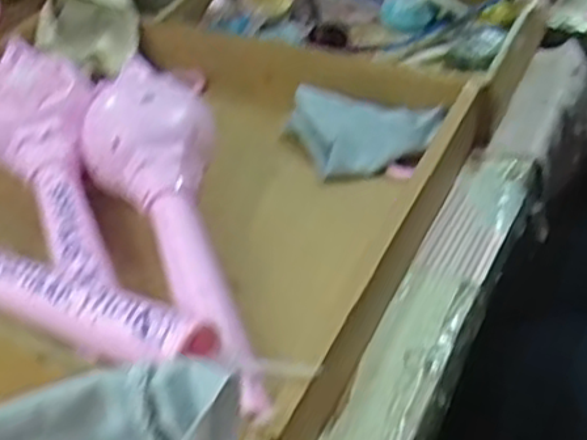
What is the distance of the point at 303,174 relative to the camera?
0.628 m

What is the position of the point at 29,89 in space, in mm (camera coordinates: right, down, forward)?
(-183, -90, 607)

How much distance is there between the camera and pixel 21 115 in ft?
1.970

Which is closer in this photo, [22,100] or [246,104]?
[22,100]

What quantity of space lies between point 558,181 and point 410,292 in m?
0.294

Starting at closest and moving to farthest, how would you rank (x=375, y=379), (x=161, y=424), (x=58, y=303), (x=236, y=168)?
(x=161, y=424)
(x=58, y=303)
(x=375, y=379)
(x=236, y=168)

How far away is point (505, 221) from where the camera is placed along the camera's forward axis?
1.920ft

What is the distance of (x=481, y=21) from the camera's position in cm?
76.1

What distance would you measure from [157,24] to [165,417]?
0.523 m

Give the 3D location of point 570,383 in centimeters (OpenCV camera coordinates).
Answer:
(21.4, 12.6, 65.7)

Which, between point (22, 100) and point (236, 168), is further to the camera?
point (236, 168)

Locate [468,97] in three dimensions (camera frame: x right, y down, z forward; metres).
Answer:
(0.122, -0.085, 0.600)

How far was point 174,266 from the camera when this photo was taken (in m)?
0.506

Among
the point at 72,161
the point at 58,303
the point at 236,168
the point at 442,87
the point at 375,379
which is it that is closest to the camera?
the point at 58,303

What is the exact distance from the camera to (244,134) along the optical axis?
2.313 feet

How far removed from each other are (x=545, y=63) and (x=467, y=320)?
0.309 meters

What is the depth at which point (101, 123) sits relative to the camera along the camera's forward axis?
578 mm

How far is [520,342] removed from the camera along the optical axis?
0.660 m

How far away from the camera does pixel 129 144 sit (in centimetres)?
55.6

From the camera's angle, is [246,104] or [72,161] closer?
[72,161]

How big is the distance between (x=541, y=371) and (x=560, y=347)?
0.024m

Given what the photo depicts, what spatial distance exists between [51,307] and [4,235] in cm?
18.5

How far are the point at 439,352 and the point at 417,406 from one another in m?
0.040
